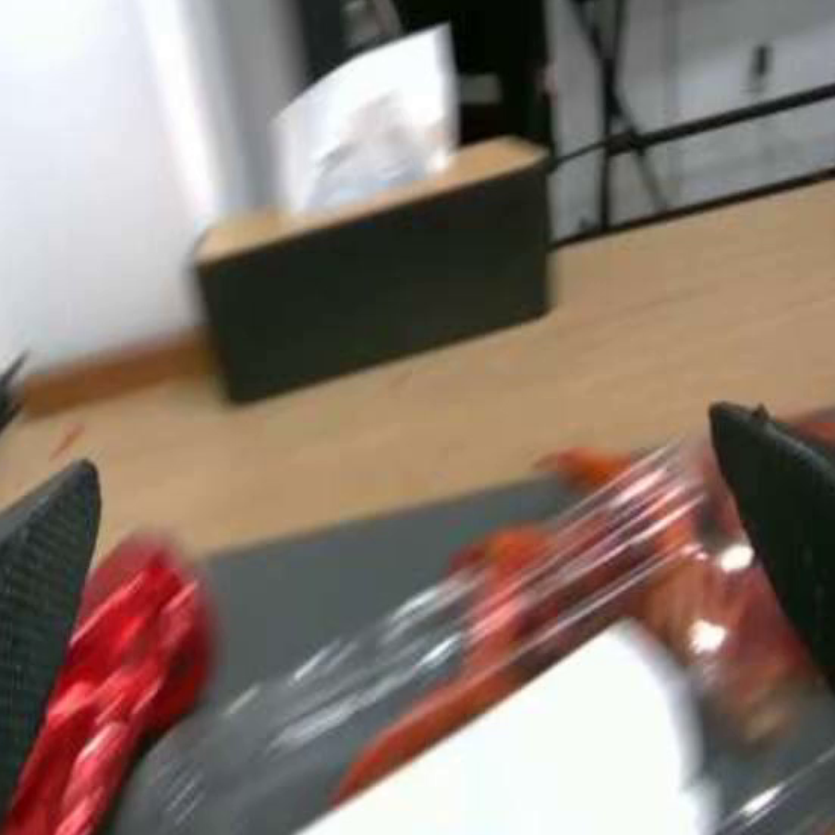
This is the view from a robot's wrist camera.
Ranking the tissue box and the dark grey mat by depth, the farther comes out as the tissue box.
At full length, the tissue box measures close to 24 centimetres.
